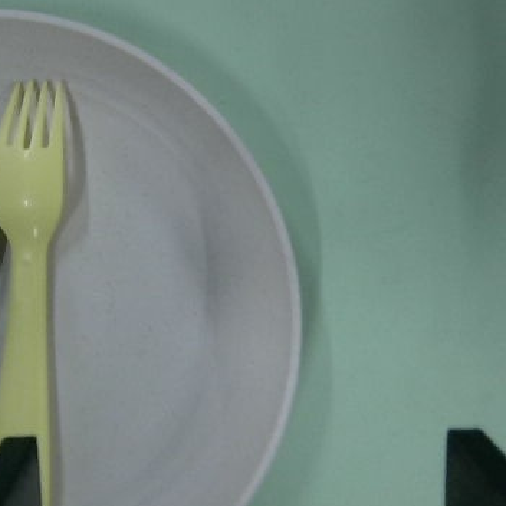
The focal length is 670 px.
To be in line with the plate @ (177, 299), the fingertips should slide 1.7 centimetres left.
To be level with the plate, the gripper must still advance 8.3 centimetres.
